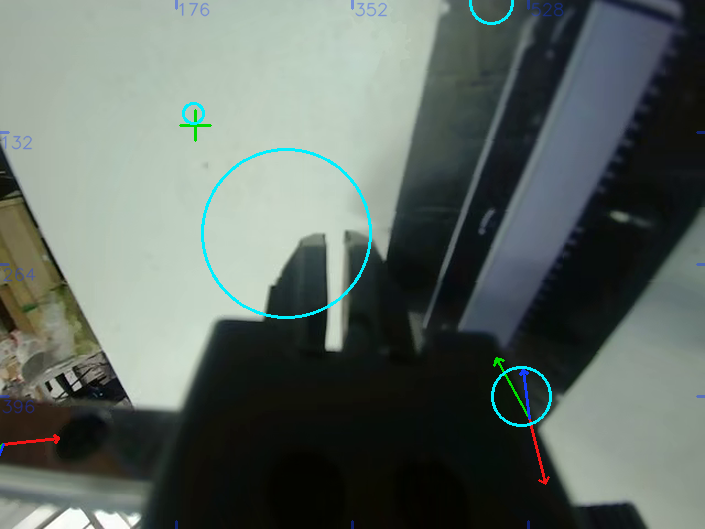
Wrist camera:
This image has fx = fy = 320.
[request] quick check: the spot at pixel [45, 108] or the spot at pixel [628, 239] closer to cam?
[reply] The spot at pixel [628, 239]
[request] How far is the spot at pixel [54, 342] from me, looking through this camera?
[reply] About 179.6 cm
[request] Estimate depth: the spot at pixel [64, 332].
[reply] About 178.2 cm
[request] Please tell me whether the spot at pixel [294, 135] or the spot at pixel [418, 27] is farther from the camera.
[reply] The spot at pixel [294, 135]
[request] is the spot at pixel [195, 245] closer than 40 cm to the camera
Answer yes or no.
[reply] Yes
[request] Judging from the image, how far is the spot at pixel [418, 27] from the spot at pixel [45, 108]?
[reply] About 28.6 cm
